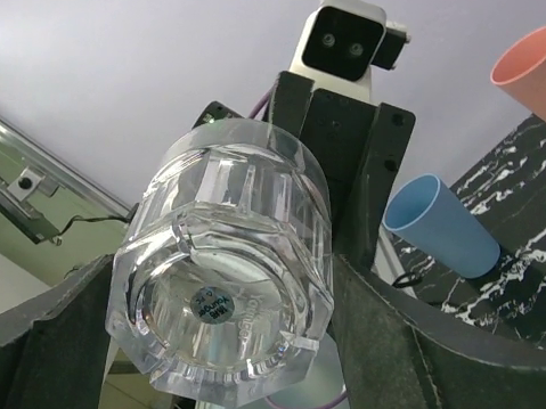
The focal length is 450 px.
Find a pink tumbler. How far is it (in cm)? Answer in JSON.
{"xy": [540, 71], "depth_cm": 50.7}
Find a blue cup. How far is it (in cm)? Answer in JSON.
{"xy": [424, 213], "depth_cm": 52.2}
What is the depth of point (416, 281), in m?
0.589
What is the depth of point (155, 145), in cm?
82.1
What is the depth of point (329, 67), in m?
0.279
